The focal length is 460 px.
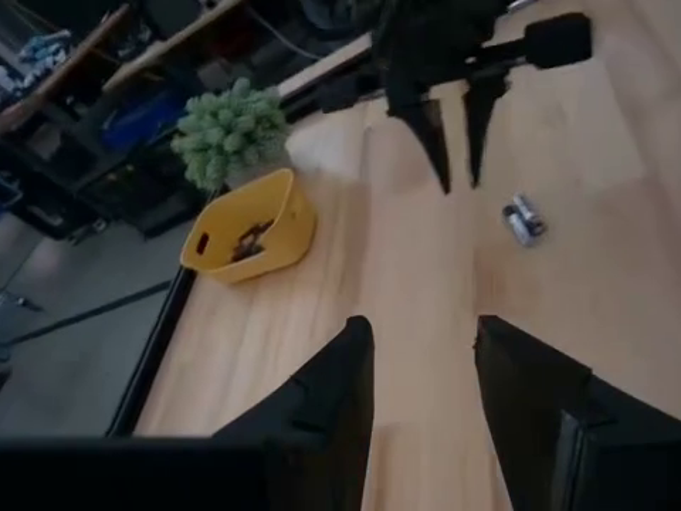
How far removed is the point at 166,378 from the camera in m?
0.520

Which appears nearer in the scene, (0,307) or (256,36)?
(256,36)

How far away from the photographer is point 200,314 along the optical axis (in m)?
0.560

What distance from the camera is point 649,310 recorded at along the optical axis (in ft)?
0.857

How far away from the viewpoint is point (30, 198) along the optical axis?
12.047 feet

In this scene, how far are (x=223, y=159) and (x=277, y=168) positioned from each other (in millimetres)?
68

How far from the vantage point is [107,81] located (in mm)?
3231

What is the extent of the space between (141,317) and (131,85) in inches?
69.88

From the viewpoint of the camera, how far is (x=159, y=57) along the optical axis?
9.368 ft

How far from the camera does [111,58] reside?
3.341m

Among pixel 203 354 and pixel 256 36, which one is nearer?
pixel 203 354

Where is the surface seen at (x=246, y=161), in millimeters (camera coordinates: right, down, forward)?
(-113, -114, 568)

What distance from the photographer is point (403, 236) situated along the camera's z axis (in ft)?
1.414

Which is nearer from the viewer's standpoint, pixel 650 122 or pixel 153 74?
pixel 650 122

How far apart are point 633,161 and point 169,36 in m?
2.967

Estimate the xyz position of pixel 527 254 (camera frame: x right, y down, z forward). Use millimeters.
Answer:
(140, -1, 336)

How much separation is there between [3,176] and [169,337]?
149.42 inches

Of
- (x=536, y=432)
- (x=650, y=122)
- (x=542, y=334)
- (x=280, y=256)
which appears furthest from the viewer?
(x=280, y=256)

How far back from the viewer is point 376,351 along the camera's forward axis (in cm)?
36.7

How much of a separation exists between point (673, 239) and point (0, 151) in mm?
4140

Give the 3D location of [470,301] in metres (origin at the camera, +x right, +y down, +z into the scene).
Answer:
(0.099, 0.035, 0.342)

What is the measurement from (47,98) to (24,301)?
1.520 metres

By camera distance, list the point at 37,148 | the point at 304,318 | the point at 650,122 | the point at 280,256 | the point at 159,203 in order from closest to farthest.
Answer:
the point at 650,122, the point at 304,318, the point at 280,256, the point at 159,203, the point at 37,148
